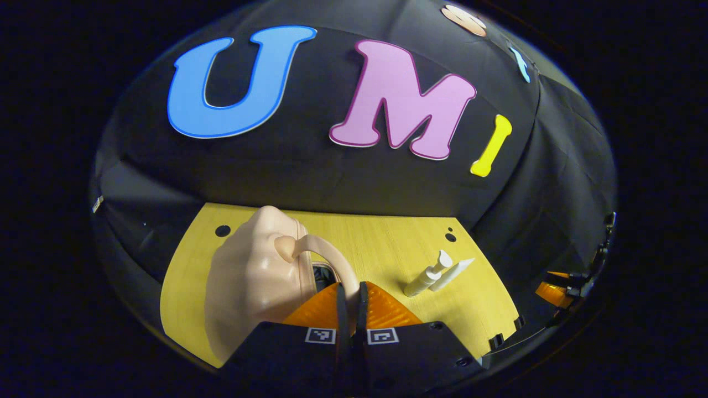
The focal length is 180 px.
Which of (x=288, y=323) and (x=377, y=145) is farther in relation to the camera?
(x=377, y=145)

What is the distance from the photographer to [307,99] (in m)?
0.31

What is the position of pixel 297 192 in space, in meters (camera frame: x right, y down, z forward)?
(-0.184, -0.036, 0.526)

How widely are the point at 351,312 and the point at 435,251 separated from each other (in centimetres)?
60.3

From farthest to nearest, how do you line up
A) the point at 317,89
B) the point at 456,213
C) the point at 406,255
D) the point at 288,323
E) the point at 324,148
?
the point at 456,213, the point at 406,255, the point at 324,148, the point at 317,89, the point at 288,323

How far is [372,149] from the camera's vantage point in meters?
0.45

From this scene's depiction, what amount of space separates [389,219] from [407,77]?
1.872 ft

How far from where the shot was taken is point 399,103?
1.160 ft

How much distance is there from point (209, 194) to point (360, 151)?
1.778ft

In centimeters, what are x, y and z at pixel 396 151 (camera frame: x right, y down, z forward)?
(10.5, -16.0, 46.3)

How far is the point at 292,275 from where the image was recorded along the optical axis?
14.0cm

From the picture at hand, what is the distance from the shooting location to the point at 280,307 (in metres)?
0.11

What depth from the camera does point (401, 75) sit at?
11.57 inches

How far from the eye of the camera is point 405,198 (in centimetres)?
62.7

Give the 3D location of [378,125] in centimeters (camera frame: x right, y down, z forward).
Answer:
(4.9, -21.1, 39.5)

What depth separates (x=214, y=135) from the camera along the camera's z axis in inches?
11.57

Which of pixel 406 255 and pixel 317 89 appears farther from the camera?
pixel 406 255

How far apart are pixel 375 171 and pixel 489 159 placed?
482mm

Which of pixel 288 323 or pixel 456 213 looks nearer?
pixel 288 323

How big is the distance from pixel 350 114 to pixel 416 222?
1.839 feet

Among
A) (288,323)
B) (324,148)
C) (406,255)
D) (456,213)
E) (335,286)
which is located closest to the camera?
(288,323)

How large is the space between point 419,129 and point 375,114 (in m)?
0.13

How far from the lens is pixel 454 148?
1.601 ft
